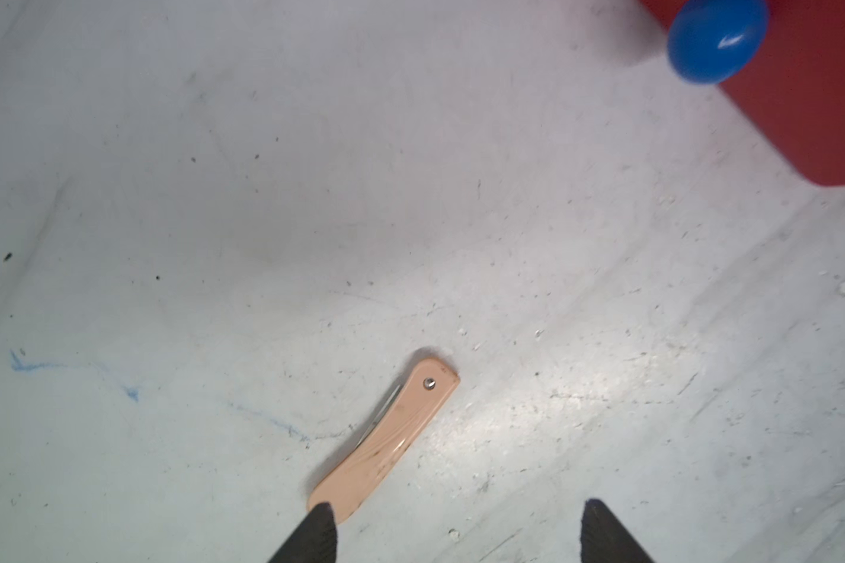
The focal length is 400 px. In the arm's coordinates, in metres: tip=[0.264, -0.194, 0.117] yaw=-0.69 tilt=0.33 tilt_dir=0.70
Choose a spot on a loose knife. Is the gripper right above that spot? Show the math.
Loose knife: pixel (384, 443)
Going straight down, the gripper lands at: (426, 369)
Offset right in the picture ≈ -0.022 m
Offset up in the picture ≈ -0.035 m
Picture right, in the arm's axes = (cos(yaw), sin(yaw)) = (cos(-0.69), sin(-0.69)) = (0.771, -0.637)
Picture up, in the arm's axes = (-sin(yaw), cos(yaw)) = (0.637, 0.771)
Move = offset right × picture right + offset up × picture up = -0.022 × (0.771, -0.637) + (-0.035) × (0.637, 0.771) = (-0.039, -0.013) m
New position = tip + move = (0.264, -0.194) + (-0.039, -0.013) = (0.225, -0.207) m
Length of the move = √((-0.039)² + (-0.013)²) = 0.041 m
Lined up (within 0.02 m)? 0.041 ≥ 0.02, so no
